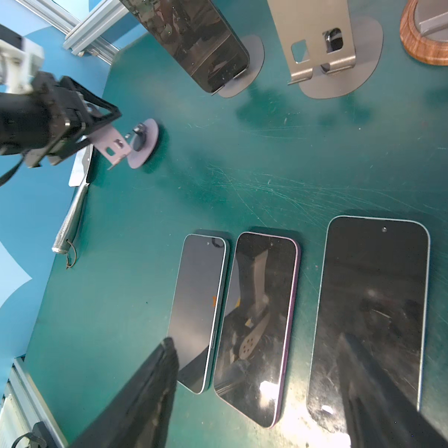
To reach the phone stand at (330,44), which way would the dark phone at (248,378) need to slide across the image, right or left?
right

Is the dark phone down or up from the phone stand at (330,44) as it appears in the image?
down

